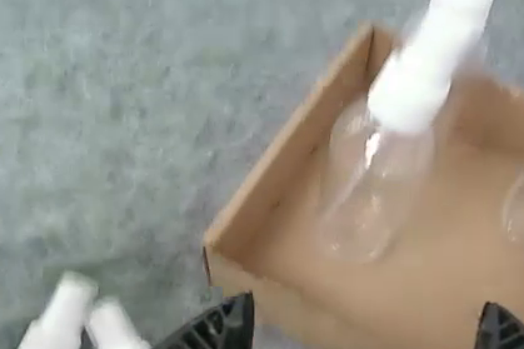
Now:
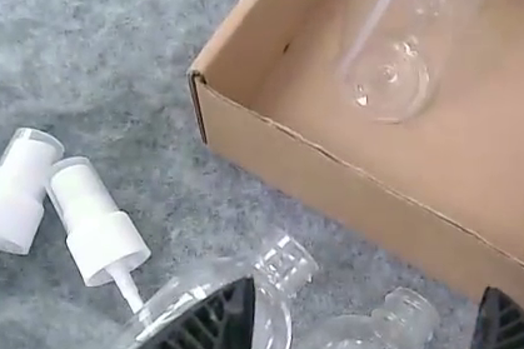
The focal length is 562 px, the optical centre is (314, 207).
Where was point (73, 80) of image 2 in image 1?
[107, 232]
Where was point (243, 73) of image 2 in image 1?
[241, 233]
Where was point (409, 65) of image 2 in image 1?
[373, 215]
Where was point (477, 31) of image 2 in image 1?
[427, 187]
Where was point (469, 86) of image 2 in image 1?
[421, 232]
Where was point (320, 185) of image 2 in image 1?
[300, 322]
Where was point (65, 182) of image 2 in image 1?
[100, 318]
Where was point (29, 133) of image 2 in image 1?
[73, 279]
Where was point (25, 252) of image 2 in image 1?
out of view
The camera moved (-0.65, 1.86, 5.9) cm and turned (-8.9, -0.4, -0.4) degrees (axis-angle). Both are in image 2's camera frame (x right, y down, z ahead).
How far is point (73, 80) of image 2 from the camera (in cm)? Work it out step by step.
Match in image 1: (107, 232)
Lens distortion: small
Without the rotation = (107, 232) rotated by (8.9, 0.4, 0.4) degrees = (110, 143)
Parallax in y = 143 - 80 = 63 px
Pixels from centre = 143 - 207 = -64 px
Depth = (focal length * move down - pixels from centre * move ahead) / parallax = (562 * 1.86 - (-64) * 5.9) / 63 = (1045.32 - (-377.6)) / 63 = 1422.92 / 63 = 22.6 cm
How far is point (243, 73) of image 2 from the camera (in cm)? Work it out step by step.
Match in image 1: (241, 233)
Lens distortion: small
Without the rotation = (241, 233) rotated by (8.9, 0.4, 0.4) degrees = (245, 145)
Parallax in y = 145 - 73 = 72 px
Pixels from centre = 145 - 207 = -62 px
Depth = (focal length * move down - pixels from centre * move ahead) / parallax = (562 * 1.86 - (-62) * 5.9) / 72 = (1045.32 - (-365.8)) / 72 = 1411.12 / 72 = 19.6 cm
